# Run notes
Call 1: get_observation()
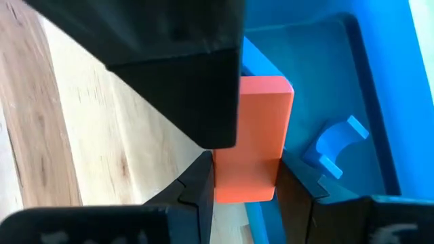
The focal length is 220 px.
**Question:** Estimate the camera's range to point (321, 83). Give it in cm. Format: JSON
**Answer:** {"value_cm": 26.0}

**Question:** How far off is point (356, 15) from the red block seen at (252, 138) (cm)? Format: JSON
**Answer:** {"value_cm": 25.7}

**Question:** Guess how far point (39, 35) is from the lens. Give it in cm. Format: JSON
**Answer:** {"value_cm": 20.5}

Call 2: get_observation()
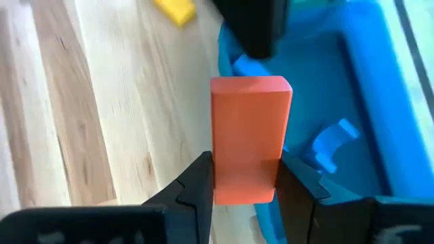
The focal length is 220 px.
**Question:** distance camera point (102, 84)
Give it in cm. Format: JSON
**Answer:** {"value_cm": 24.6}

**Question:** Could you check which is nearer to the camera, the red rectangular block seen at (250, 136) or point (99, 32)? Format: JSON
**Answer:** {"value": "red rectangular block seen at (250, 136)"}

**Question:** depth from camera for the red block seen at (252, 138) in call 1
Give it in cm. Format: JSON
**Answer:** {"value_cm": 8.4}

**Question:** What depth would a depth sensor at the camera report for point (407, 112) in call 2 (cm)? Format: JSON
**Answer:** {"value_cm": 23.8}

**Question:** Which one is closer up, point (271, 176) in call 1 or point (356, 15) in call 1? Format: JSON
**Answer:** {"value": "point (271, 176) in call 1"}

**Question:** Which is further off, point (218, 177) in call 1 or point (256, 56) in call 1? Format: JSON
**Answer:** {"value": "point (256, 56) in call 1"}

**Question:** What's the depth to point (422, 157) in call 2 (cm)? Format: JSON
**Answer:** {"value_cm": 23.3}

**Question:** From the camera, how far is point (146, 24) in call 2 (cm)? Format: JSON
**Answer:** {"value_cm": 26.4}

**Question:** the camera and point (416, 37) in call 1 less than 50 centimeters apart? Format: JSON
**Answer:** {"value": true}

